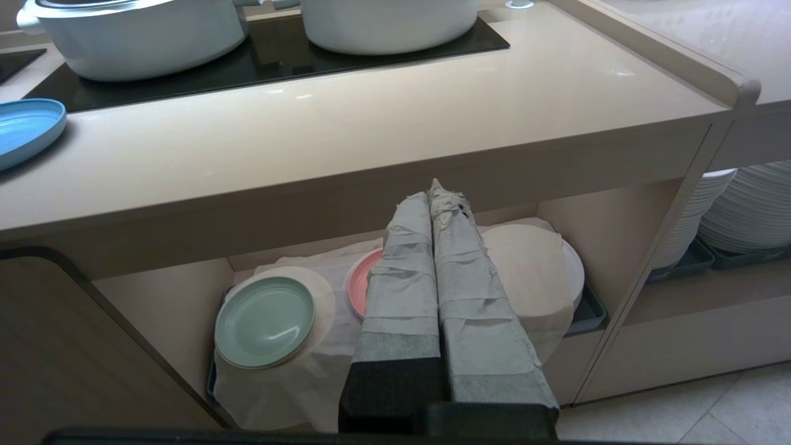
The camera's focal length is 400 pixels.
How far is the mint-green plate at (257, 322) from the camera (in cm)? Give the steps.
Real span: about 18.5 cm
Edges: (216, 322), (313, 322)
Apparent span = 313 - 216 = 97 px
Depth = focal length * real span / apparent span = 400 * 18.5 / 97 = 76.3 cm
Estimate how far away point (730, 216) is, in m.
0.834
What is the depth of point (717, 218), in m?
0.857
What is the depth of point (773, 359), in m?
1.031
